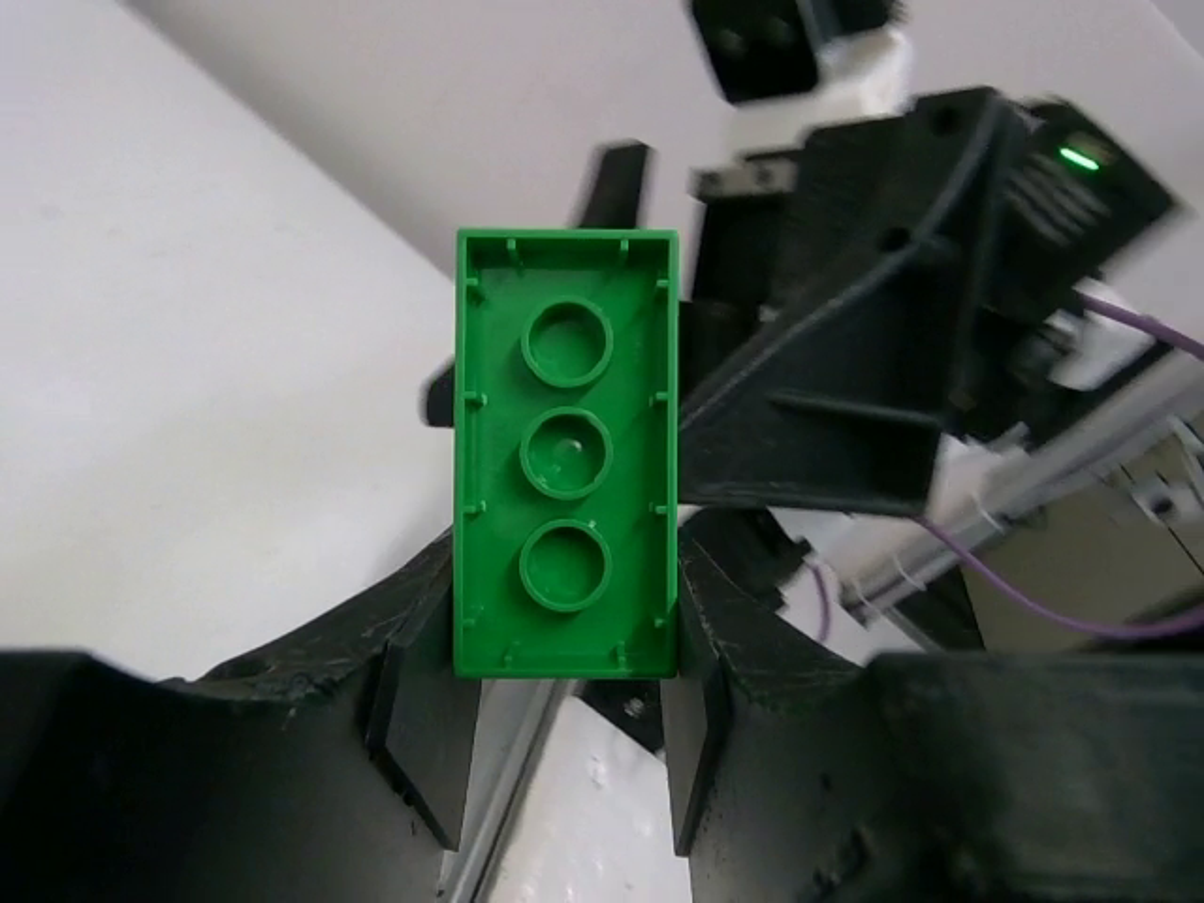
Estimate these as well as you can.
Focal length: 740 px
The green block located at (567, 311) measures 34 millimeters across.
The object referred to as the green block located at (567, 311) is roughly 67 millimeters long.
